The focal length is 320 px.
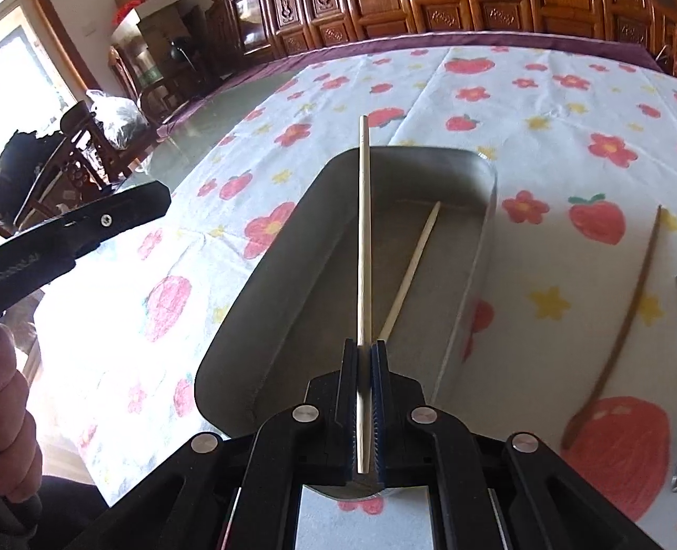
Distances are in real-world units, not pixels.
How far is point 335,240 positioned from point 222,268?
0.381 feet

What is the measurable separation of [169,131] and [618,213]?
1571 mm

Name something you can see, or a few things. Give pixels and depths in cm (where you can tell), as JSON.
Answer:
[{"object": "pale chopstick", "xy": [363, 232]}, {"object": "dark brown chopstick", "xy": [629, 311], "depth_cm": 13.8}, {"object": "flowered tablecloth", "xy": [550, 127], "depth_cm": 25.3}, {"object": "metal tray", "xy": [271, 285], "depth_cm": 20.3}]

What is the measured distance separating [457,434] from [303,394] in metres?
0.14

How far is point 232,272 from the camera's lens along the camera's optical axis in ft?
0.93

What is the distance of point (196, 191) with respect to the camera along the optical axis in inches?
16.51

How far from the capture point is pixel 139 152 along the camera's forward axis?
1430 millimetres

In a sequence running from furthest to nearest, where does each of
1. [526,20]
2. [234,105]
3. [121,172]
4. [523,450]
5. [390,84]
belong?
1. [121,172]
2. [526,20]
3. [234,105]
4. [390,84]
5. [523,450]

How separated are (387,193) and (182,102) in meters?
1.68

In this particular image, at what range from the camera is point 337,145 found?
0.35m

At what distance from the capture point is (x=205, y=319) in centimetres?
26.1

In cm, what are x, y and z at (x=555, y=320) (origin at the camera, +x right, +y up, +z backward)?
(12.7, -2.7, -15.8)

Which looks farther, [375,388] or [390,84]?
[390,84]

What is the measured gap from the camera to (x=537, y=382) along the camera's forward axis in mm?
144

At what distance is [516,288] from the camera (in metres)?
0.18

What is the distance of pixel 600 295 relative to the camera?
0.15 metres

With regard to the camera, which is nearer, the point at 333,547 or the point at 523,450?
the point at 523,450

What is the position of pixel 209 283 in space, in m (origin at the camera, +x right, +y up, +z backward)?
(-0.121, -0.008, -0.287)
